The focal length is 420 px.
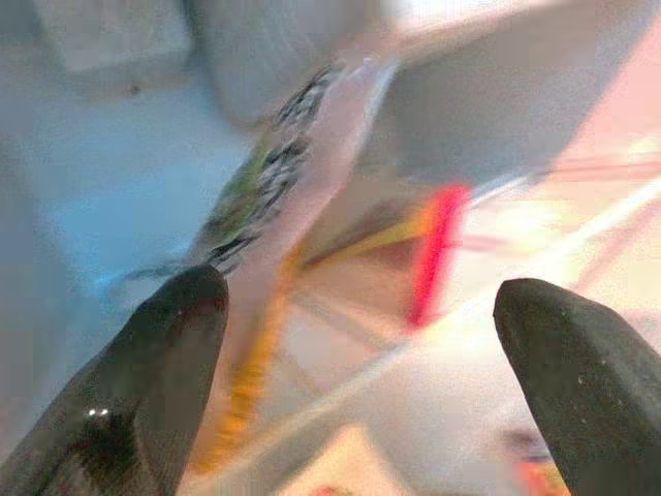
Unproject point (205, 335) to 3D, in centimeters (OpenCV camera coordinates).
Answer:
(-2.5, 1.7, 8.3)

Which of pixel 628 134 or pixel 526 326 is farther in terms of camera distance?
pixel 628 134

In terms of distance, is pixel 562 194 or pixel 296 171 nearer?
pixel 296 171

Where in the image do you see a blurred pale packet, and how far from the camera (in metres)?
(298, 154), 0.155 metres

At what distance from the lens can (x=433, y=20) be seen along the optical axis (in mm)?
135

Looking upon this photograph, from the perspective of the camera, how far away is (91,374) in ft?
0.21

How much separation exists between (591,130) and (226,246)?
0.25 meters

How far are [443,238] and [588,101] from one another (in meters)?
0.18

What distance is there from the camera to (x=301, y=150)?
0.507 feet

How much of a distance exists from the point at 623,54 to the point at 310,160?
217 millimetres

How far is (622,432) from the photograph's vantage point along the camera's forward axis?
6.1 cm

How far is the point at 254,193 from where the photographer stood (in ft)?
0.55

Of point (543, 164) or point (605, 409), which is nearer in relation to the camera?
point (605, 409)

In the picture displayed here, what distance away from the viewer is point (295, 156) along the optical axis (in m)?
0.15

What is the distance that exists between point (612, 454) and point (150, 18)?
0.32m

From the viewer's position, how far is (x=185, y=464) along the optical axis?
0.08m

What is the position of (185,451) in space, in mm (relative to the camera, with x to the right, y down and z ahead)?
(-27, 36, 75)

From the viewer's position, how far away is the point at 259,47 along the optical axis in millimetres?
234
